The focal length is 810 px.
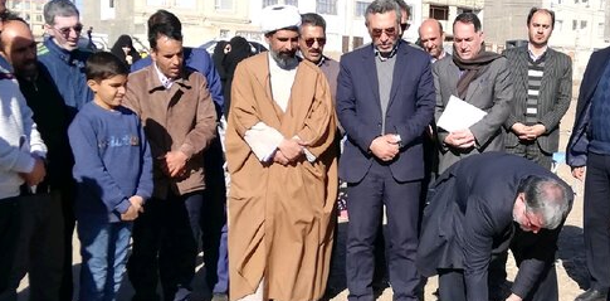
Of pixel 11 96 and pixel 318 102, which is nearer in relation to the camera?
pixel 11 96

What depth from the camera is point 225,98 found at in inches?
267

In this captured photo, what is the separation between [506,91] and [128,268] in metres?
2.82

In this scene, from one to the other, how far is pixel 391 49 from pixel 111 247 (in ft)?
7.39

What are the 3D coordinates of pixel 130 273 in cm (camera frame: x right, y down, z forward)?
(-112, 80, 541)

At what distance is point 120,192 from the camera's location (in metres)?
4.64

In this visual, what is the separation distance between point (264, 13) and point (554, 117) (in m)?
2.21

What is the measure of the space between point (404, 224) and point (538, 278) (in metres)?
1.26

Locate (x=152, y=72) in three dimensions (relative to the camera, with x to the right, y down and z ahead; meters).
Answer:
(-0.97, -0.50, 5.47)

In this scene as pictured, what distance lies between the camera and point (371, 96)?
18.1 ft

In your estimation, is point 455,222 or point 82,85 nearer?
point 455,222

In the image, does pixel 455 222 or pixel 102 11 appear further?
pixel 102 11

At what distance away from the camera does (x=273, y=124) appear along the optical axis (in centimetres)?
551

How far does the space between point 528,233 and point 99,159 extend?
7.82ft

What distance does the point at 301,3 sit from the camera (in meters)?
55.3

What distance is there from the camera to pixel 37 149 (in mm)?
4320

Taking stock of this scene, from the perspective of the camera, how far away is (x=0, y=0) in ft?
13.7

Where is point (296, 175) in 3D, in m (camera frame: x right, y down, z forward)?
(-0.05, 0.17, 5.49)

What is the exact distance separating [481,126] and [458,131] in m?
0.17

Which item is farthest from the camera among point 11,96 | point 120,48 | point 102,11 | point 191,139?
point 102,11

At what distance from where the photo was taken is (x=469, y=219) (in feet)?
13.4

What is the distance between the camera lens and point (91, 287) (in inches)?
181

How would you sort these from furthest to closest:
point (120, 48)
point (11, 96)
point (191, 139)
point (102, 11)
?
point (102, 11) > point (120, 48) > point (191, 139) > point (11, 96)
